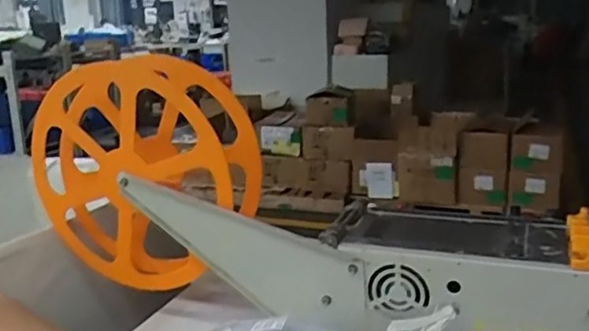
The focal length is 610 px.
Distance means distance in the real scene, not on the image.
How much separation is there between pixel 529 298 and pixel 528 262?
40 mm

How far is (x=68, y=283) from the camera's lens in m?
0.95

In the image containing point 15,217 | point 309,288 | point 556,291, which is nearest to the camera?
point 556,291

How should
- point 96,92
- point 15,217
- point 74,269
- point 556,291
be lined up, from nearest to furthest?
point 556,291, point 96,92, point 74,269, point 15,217

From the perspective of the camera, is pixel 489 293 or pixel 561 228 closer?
pixel 489 293

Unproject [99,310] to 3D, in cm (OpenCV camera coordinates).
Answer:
(-31.7, 23.5, 99.3)

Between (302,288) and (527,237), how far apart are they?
284 mm

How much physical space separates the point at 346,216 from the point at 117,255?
1.158 ft

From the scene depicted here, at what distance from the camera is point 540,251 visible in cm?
70.4

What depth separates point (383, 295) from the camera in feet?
2.41

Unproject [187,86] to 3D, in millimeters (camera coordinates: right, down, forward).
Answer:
(-154, -114, 880)

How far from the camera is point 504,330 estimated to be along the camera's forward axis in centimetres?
69.6

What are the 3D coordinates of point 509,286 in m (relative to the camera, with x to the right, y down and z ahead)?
(0.241, 0.135, 0.683)

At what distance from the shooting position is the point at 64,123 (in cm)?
88.7

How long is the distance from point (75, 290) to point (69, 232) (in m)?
0.10

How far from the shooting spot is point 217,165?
783 millimetres

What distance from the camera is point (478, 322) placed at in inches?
27.78

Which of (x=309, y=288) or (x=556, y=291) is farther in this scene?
(x=309, y=288)

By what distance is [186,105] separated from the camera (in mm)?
790

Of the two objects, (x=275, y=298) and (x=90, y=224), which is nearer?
(x=275, y=298)

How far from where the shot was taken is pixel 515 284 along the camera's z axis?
682 millimetres

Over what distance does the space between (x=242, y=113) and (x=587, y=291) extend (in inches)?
19.37

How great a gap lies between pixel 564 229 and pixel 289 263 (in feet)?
1.15
